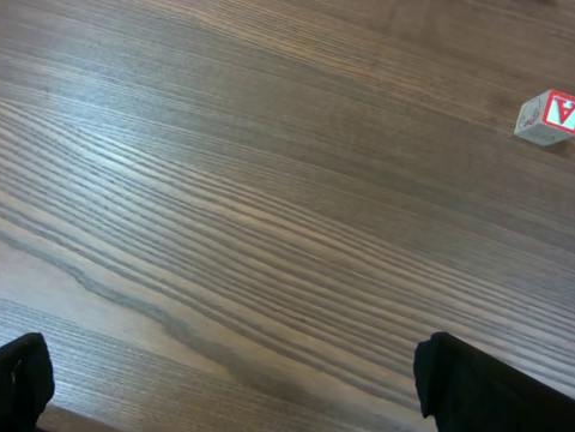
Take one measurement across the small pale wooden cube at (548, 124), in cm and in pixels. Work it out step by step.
True size ≈ 4.2 cm
Edge pixels: (542, 144), (559, 91)
Apparent size = sqrt((559 - 542)^2 + (144 - 91)^2) = 56 px
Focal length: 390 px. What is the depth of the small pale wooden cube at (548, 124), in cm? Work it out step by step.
Distance from the camera = focal length * true size / apparent size = 390 * 4.2 / 56 = 29.2 cm
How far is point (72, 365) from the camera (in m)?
0.310
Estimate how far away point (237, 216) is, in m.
0.323
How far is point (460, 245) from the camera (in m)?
0.321
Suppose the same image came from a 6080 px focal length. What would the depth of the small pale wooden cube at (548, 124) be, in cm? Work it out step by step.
Distance from the camera = focal length * true size / apparent size = 6080 * 4.2 / 56 = 456.0 cm
